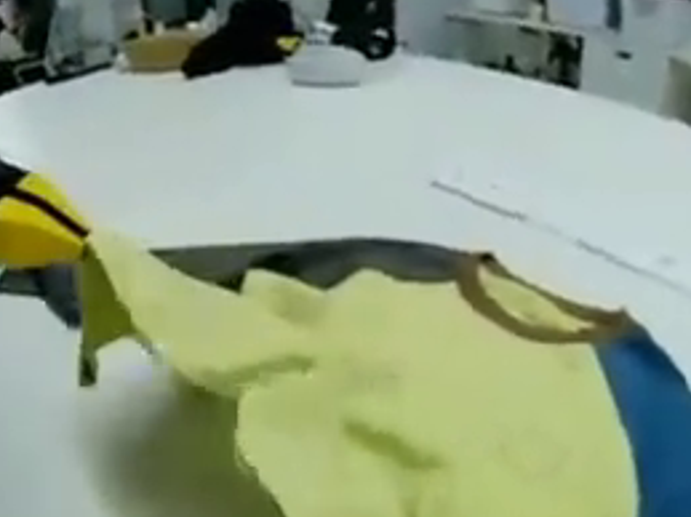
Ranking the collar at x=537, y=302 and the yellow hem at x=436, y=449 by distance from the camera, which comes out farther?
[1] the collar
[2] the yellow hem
1
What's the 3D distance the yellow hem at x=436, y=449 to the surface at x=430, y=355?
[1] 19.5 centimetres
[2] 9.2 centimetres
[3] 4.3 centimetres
2
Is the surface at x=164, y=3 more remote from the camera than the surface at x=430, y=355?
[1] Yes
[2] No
1
